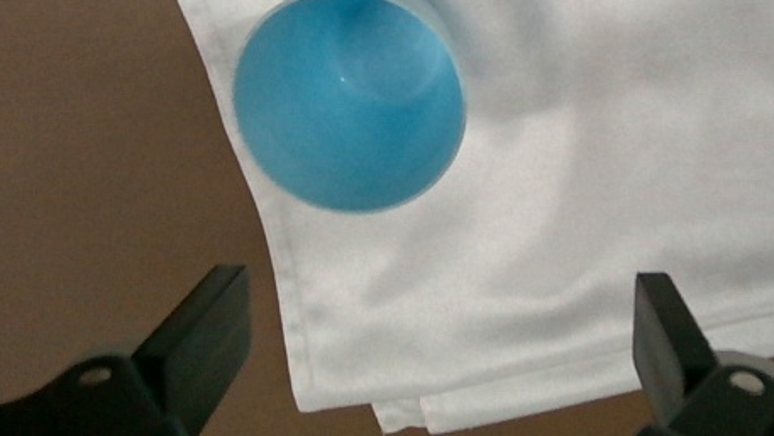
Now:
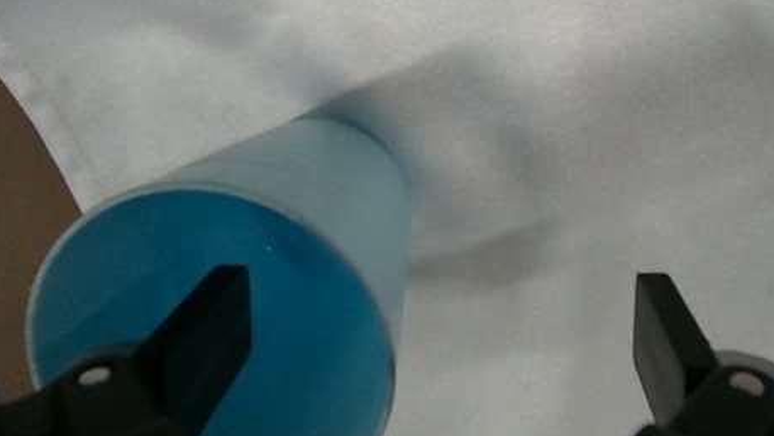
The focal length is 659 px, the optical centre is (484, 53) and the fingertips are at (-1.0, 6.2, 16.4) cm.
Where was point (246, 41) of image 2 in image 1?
out of view
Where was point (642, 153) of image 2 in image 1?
[621, 27]
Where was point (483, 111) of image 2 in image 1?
out of view
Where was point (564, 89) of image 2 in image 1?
out of view
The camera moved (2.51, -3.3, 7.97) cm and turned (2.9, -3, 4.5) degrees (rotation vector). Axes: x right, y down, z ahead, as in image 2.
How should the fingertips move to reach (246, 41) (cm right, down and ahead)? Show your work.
In image 1: out of view, so can't triangulate
Estimated depth ≈ 20.5 cm
Right of the camera = (x - centre x) * depth / focal length = (246 - 484) * 20.5 / 659 = -7.4 cm
Down from the camera = (y - centre y) * depth / focal length = (41 - 53) * 20.5 / 659 = -0.4 cm
Offset = (right, down, depth) - fingertips = (-7.4, -0.4, 20.5) - (-1.0, 6.2, 16.4) = (-6.4, -6.6, 4.1) cm
Between the fingers? no
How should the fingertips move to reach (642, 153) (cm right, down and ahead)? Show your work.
In image 1: (621, 27)
Lens distortion: small
Without the rotation = (621, 27) rotated by (-2.9, 3, -4.5) degrees = (656, 48)
Parallax in y = 48 - 153 = -105 px
Pixels from centre = 48 - 53 = -5 px
Depth = (focal length * move down - pixels from centre * move ahead) / parallax = (659 * (-3.3) - (-5) * 7.97) / (-105) = (-2174.7 - (-39.85)) / (-105) = -2134.85 / (-105) = 20.3 cm
Right of the camera = (x - centre x) * depth / focal length = (642 - 484) * 20.3 / 659 = 4.9 cm
Down from the camera = (y - centre y) * depth / focal length = (153 - 53) * 20.3 / 659 = 3.1 cm
Offset = (right, down, depth) - fingertips = (4.9, 3.1, 20.3) - (-1.0, 6.2, 16.4) = (5.9, -3.1, 3.9) cm
Between the fingers? no
